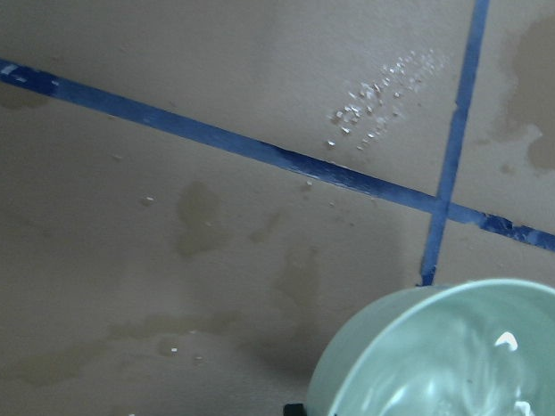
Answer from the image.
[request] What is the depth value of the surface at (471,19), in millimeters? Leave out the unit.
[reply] 245
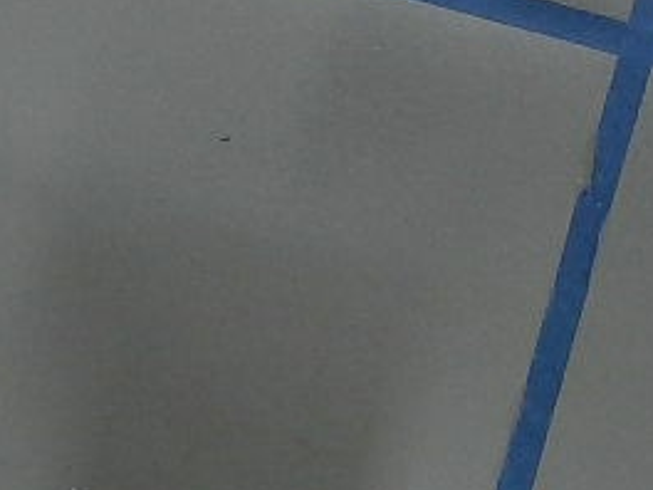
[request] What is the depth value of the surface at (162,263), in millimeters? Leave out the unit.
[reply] 345
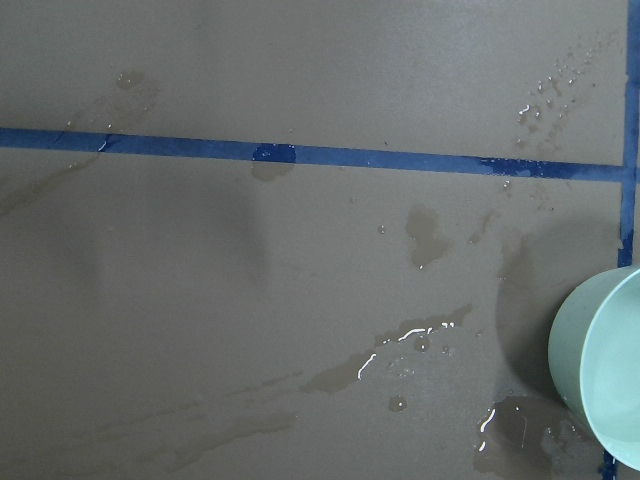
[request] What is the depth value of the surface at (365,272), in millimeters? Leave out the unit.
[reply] 265
